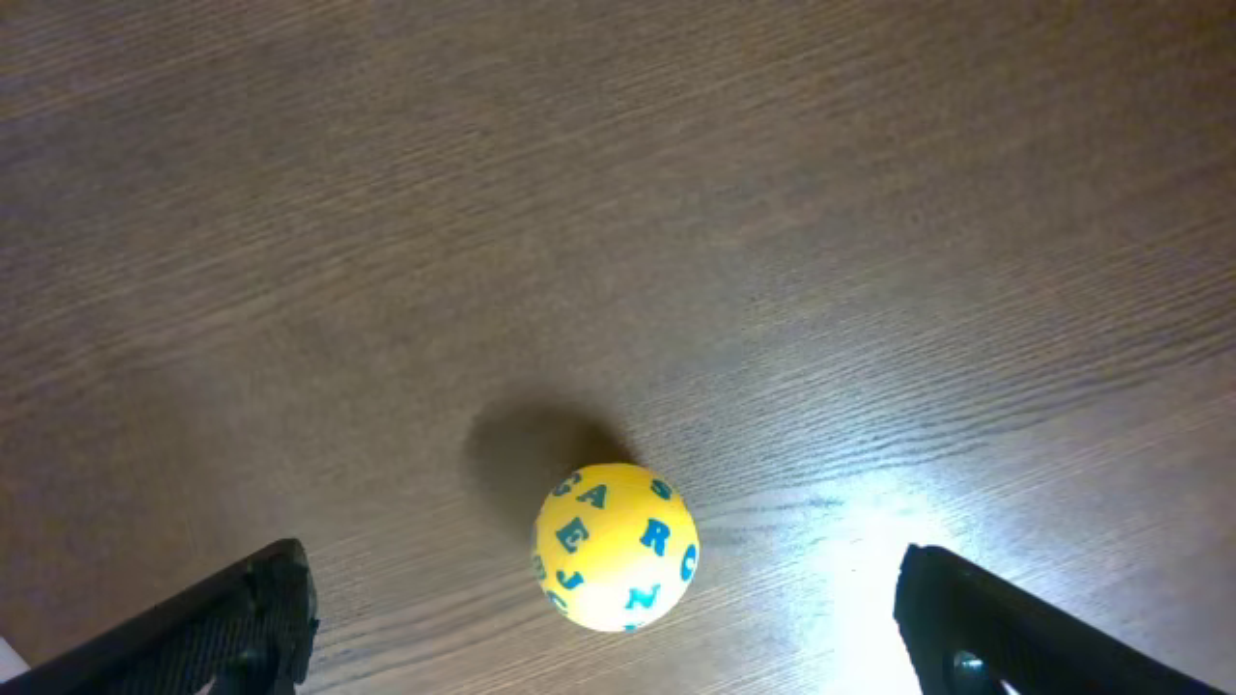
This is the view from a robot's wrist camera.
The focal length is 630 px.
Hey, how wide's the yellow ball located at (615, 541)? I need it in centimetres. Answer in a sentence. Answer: A gripper closing on the yellow ball located at (615, 541) needs an opening of about 6.3 centimetres.
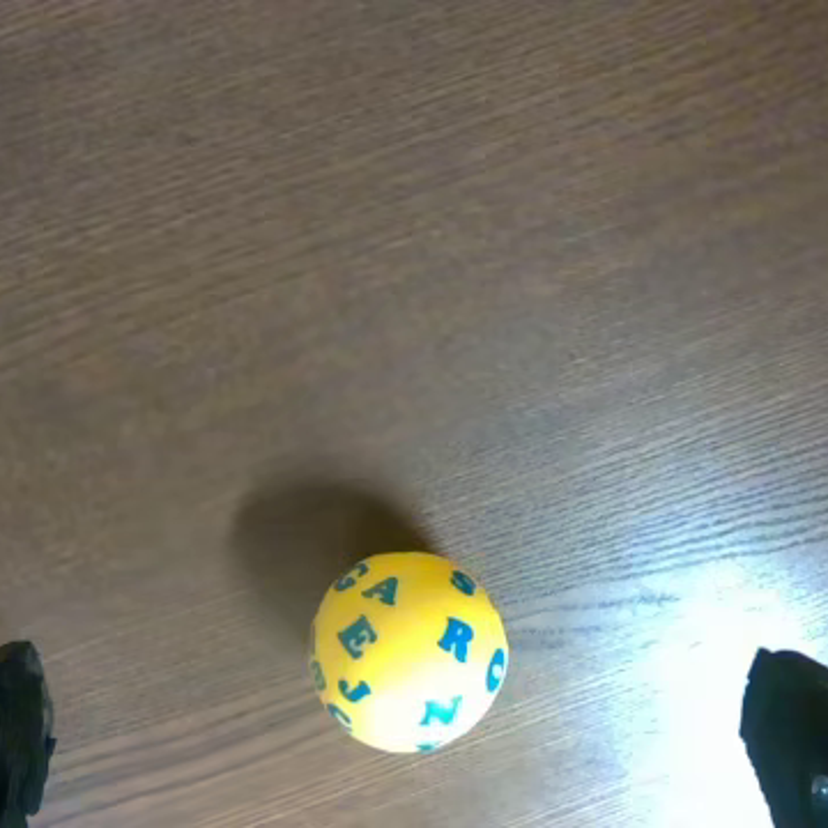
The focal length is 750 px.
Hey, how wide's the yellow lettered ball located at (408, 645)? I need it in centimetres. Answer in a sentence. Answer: A gripper closing on the yellow lettered ball located at (408, 645) needs an opening of about 6.3 centimetres.
